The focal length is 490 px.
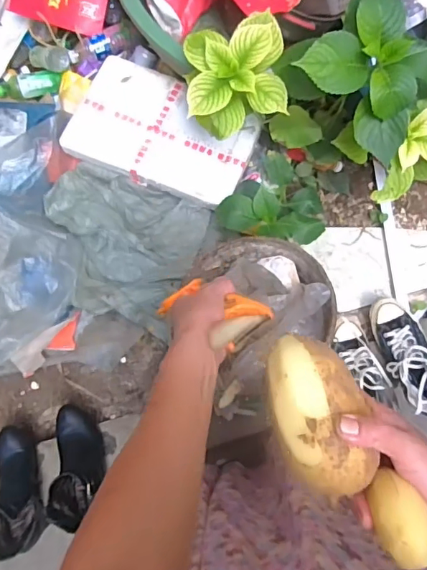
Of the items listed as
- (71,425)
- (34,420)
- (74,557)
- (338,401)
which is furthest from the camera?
(34,420)

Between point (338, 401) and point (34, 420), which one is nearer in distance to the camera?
point (338, 401)

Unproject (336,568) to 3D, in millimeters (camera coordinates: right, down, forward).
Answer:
(122, 275, 496)

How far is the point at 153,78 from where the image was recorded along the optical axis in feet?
3.941

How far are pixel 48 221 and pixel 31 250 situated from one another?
81 mm

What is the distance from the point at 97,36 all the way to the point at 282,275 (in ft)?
2.625

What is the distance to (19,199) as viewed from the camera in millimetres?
1181

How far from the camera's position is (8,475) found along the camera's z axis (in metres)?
1.017

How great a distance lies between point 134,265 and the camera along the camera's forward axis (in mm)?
1170

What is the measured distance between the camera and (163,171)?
1.170 m

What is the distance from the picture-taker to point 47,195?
1205 millimetres

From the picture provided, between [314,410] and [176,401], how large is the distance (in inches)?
4.51

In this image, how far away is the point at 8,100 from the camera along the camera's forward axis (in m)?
1.260

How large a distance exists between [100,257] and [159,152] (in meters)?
0.290

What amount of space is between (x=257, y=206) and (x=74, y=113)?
0.528 metres

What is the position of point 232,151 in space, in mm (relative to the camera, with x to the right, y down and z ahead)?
(47, -330, 1179)

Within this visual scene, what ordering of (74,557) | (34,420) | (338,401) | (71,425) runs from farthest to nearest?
(34,420), (71,425), (338,401), (74,557)

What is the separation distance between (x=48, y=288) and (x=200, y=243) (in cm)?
37.5

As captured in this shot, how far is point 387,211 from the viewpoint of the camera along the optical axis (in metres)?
1.201

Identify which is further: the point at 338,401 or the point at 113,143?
the point at 113,143

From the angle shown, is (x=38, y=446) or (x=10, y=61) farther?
(x=10, y=61)

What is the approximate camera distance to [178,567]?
35.8cm

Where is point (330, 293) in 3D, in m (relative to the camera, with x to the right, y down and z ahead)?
(0.205, 0.014, 0.849)
